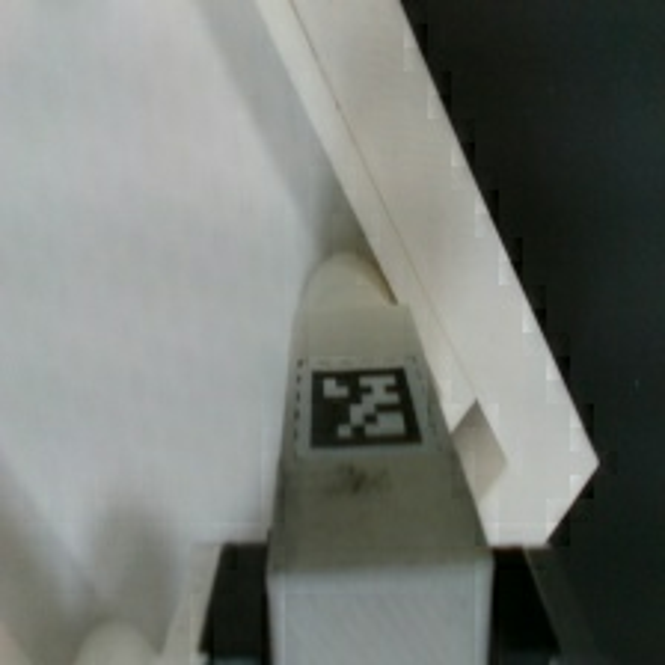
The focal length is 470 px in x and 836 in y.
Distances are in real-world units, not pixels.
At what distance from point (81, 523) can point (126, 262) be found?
0.06m

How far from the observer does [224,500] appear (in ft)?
0.54

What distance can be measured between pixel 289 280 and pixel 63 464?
0.09 metres

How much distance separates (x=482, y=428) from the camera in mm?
147

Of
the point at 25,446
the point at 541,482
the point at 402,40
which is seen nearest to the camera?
the point at 402,40

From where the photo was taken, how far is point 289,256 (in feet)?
0.49

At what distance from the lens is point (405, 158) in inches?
4.78

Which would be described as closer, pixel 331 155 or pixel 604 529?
pixel 331 155

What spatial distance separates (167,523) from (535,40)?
5.96 inches

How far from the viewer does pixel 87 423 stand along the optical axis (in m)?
0.16

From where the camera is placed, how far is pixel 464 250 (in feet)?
0.41

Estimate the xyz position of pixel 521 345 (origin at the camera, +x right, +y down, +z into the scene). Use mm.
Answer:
(51, 3, 131)

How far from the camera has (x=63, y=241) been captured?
148mm

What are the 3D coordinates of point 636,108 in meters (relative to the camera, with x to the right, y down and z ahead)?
(0.096, -0.039, 0.151)

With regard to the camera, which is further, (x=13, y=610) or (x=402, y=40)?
(x=13, y=610)

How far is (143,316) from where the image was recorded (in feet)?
0.50

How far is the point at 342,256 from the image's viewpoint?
148 millimetres

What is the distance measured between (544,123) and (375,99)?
0.212ft

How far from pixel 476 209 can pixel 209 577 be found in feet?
0.28

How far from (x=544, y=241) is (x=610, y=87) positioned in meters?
0.03

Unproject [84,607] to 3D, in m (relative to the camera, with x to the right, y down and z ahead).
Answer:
(-0.091, 0.057, 0.169)

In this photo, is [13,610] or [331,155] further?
[13,610]

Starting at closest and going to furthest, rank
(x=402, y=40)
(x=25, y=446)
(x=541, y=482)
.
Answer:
(x=402, y=40), (x=541, y=482), (x=25, y=446)
